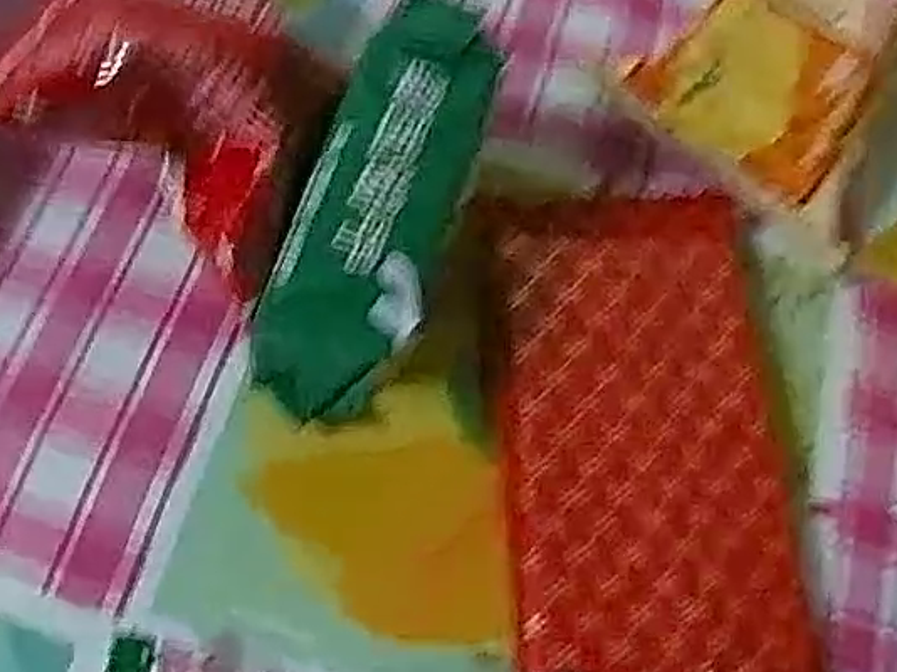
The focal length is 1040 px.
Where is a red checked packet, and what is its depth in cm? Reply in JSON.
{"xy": [650, 504], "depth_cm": 17.8}
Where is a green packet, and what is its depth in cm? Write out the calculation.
Position in the image: (341, 308)
Endpoints: (307, 183), (449, 240)
Size in the image = √((449 − 307)² + (240 − 183)²) = 153 px
Real size ≈ 2.5 cm
Distance = focal length × real size / size in the image = 1040 × 2.5 / 153 = 17.0 cm
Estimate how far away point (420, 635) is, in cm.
17.9
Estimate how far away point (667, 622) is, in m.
0.171
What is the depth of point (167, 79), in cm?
17.0
